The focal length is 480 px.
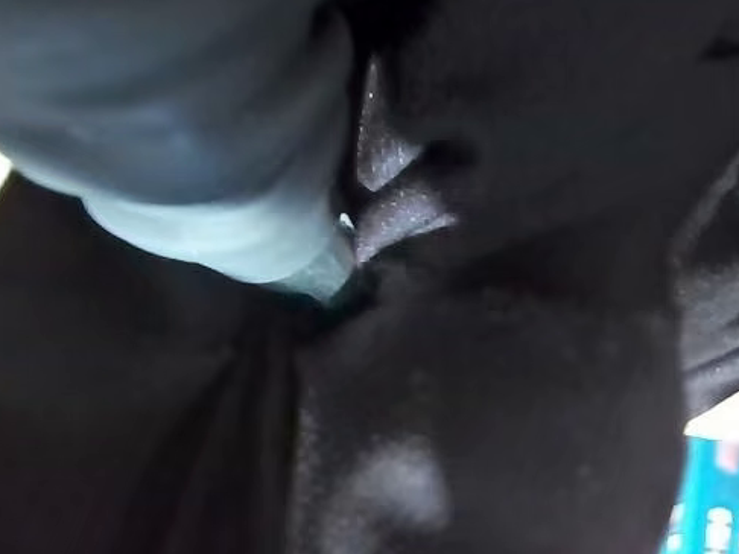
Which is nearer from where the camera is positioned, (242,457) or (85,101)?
(85,101)

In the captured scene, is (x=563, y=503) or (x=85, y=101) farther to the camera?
(x=563, y=503)

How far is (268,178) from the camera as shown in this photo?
0.227ft

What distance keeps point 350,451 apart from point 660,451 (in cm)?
5.8

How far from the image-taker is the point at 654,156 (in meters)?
0.079

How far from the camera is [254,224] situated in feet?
0.236

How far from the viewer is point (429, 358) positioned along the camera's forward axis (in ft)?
0.285

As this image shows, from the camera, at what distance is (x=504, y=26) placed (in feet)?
0.230

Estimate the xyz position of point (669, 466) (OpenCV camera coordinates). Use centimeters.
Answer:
(5.7, 3.6, 8.8)

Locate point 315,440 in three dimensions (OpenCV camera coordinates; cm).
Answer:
(-1.0, 3.2, 9.1)

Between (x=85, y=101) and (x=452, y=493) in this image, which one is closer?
(x=85, y=101)

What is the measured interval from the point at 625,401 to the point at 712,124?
0.048 meters

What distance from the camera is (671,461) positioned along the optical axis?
0.088m

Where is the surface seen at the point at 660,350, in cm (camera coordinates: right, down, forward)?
(5.4, 1.4, 8.7)

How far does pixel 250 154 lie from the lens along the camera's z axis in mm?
67

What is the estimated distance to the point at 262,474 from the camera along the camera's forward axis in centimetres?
9.3

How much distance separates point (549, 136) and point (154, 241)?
0.063 metres

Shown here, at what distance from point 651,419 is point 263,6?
90mm

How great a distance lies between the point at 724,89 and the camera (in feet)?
0.252

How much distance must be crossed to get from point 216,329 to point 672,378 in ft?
0.299

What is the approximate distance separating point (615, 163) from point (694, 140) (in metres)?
0.013
